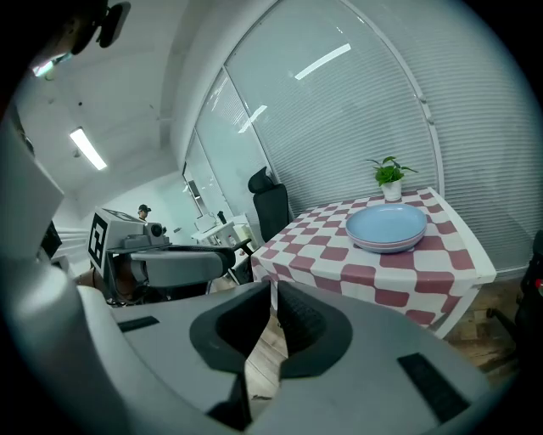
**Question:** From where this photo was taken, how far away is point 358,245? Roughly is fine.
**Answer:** That's 35 centimeters.

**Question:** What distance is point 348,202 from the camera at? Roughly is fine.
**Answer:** Maybe 73 centimeters.

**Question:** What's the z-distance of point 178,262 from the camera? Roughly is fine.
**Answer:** Roughly 9 centimeters.

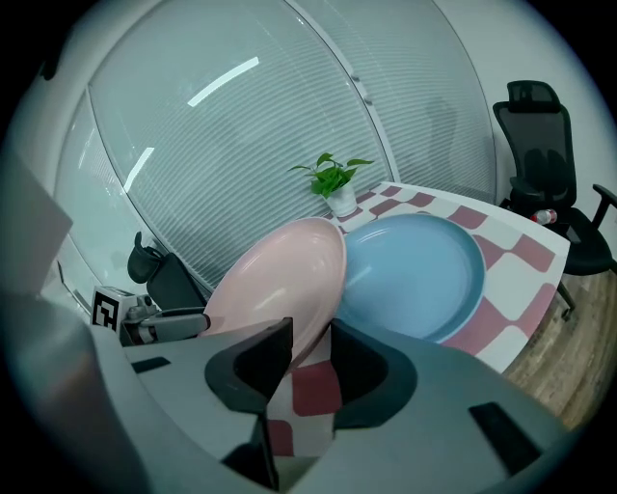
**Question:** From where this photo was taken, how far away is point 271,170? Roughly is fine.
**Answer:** That's 51 centimeters.

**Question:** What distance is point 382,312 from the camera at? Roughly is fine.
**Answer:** Maybe 17 centimeters.

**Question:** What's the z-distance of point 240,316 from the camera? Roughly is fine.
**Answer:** Roughly 19 centimeters.

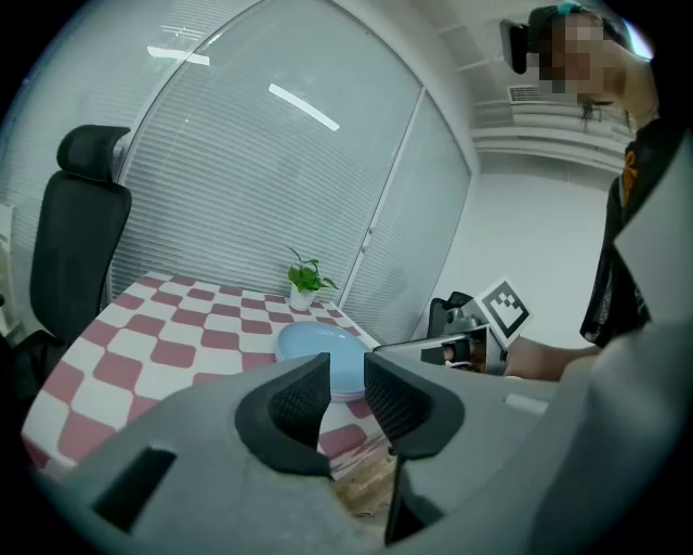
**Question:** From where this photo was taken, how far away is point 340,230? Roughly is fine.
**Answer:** That's 79 centimeters.

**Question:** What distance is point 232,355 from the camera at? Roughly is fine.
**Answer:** Maybe 28 centimeters.

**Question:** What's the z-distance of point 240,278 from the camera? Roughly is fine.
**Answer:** Roughly 60 centimeters.

